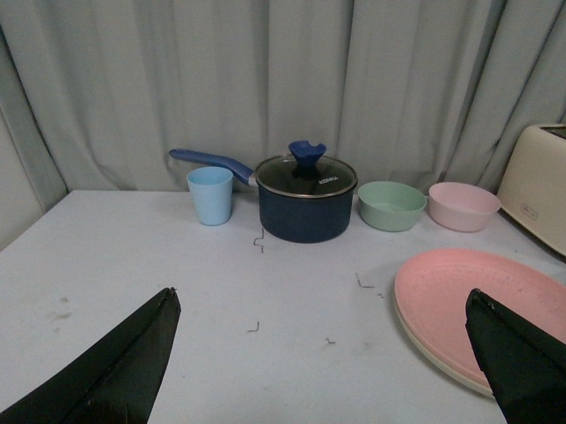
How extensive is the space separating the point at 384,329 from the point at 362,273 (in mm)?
105

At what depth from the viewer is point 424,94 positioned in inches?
23.53

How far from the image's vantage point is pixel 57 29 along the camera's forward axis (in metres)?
0.530

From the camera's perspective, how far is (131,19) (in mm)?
513

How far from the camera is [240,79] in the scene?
57.1 centimetres

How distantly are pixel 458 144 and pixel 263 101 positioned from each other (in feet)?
1.216

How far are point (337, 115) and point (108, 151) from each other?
42.3 cm

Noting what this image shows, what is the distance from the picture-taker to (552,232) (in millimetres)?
549

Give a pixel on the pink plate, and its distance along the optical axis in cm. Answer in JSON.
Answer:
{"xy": [451, 296], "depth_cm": 45.4}

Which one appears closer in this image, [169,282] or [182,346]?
[182,346]

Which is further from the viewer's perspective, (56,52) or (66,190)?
(66,190)

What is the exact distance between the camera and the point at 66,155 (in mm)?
651

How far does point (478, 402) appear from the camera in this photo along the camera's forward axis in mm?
338

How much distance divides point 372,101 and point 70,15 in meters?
0.484

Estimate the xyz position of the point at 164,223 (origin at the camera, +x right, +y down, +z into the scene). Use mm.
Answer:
(-209, 10, 624)

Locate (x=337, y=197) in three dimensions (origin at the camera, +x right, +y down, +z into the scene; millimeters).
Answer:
(82, -30, 529)

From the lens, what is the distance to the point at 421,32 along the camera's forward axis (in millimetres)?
539

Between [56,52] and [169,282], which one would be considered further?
[56,52]
